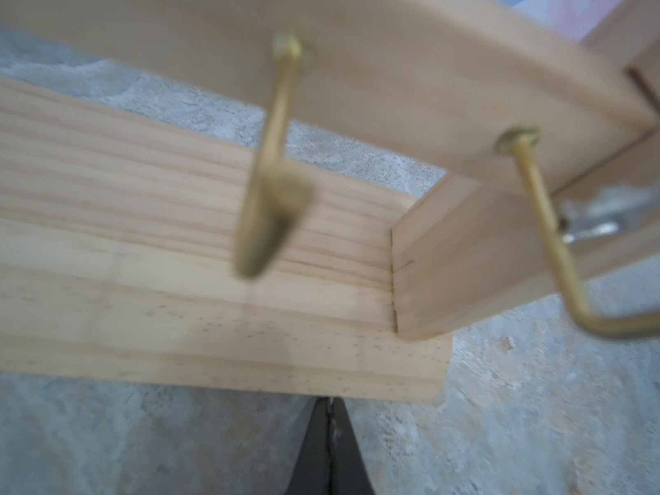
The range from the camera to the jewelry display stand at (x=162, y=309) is 9.2 cm.
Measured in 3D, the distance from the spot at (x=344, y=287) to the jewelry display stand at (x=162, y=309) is 6.5 cm.
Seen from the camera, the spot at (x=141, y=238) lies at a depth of 10.0 cm.
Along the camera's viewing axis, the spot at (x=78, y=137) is 11.1 cm out.
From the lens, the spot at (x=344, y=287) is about 11.3 cm away.
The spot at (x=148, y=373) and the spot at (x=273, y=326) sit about 4.0 cm from each other.
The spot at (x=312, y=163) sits 15.0 cm from the camera.
